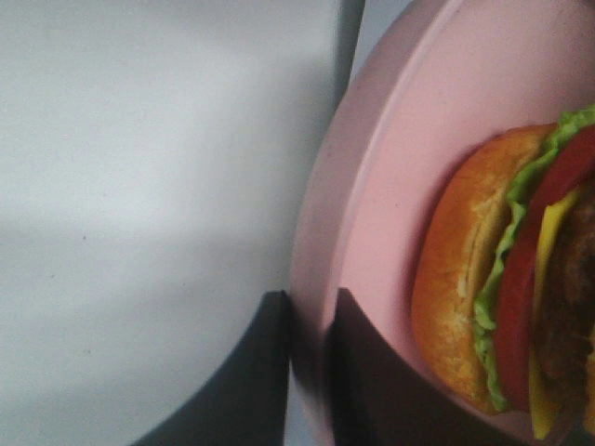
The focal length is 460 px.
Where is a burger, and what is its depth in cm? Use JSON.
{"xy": [503, 302], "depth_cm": 14.4}
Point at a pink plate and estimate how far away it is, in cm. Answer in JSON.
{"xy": [461, 72], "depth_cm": 14.3}
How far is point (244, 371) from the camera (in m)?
0.08
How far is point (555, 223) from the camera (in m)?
0.14
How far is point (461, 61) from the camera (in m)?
0.14
